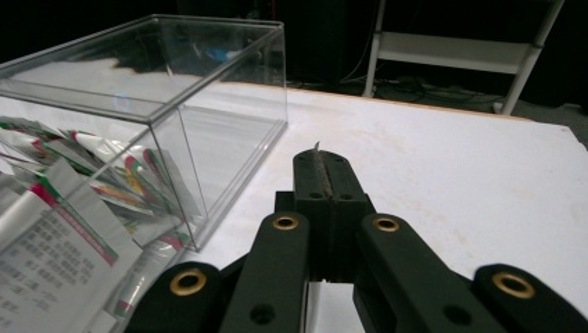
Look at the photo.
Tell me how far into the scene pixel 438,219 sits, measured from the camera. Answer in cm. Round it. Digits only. 24
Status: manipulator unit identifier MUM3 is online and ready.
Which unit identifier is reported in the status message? MUM3
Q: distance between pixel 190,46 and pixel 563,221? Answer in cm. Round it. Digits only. 38
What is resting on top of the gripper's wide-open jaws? The jaws are closed, not wide open.
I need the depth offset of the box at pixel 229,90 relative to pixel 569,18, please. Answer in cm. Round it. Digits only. -137
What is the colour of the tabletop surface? The tabletop surface is white.
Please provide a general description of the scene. A dark gripper extends over a pale work surface. To the left are a clear plastic container and several printed packets, while a light-coloured metal frame stands in the dim background.
